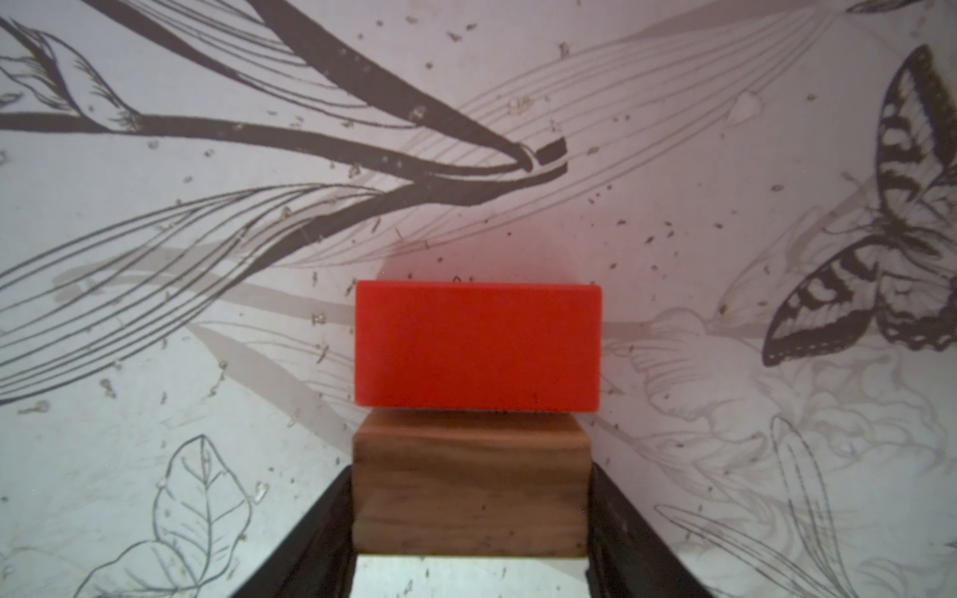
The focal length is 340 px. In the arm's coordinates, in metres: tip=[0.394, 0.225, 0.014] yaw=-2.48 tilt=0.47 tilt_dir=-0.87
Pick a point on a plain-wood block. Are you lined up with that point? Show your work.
Plain-wood block: pixel (470, 498)
Going straight down, the gripper lands at: (472, 485)
Gap right in the picture ≈ -0.001 m
Gap up in the picture ≈ 0.004 m
Picture right, in the arm's axes = (cos(yaw), sin(yaw)) = (cos(-2.48), sin(-2.48)) = (-0.789, -0.614)
Picture up, in the arm's axes = (-sin(yaw), cos(yaw)) = (0.614, -0.789)
Move = gap right × picture right + gap up × picture up = -0.001 × (-0.789, -0.614) + 0.004 × (0.614, -0.789) = (0.003, -0.003) m
New position = tip + move = (0.394, 0.225) + (0.003, -0.003) = (0.397, 0.222) m
Length of the move = √(0.003² + (-0.003)²) = 0.004 m
Lined up (within 0.02 m)? 0.004 < 0.02, so yes
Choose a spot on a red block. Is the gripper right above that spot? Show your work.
Red block: pixel (478, 349)
Going straight down, the gripper lands at: (472, 485)
Gap right in the picture ≈ 0.001 m
Gap up in the picture ≈ 0.037 m
Picture right, in the arm's axes = (cos(yaw), sin(yaw)) = (cos(-2.48), sin(-2.48)) = (-0.789, -0.614)
Picture up, in the arm's axes = (-sin(yaw), cos(yaw)) = (0.614, -0.789)
Move = gap right × picture right + gap up × picture up = 0.001 × (-0.789, -0.614) + 0.037 × (0.614, -0.789) = (0.022, -0.030) m
New position = tip + move = (0.394, 0.225) + (0.022, -0.030) = (0.416, 0.195) m
Length of the move = √(0.022² + (-0.030)²) = 0.037 m
Lined up (within 0.02 m)? 0.037 ≥ 0.02, so no
